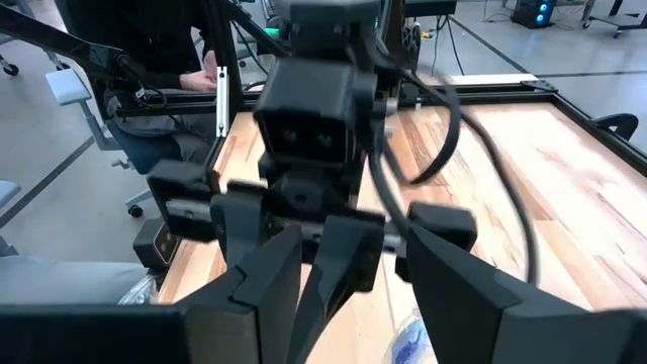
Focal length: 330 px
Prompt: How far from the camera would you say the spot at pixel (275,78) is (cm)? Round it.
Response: 16

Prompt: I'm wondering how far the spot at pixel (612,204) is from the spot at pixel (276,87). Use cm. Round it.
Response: 57

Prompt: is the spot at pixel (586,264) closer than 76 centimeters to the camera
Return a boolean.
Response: true

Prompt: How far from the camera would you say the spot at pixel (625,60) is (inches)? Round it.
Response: 137

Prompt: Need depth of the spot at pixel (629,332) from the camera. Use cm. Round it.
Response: 4

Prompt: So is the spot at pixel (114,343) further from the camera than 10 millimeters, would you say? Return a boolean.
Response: true

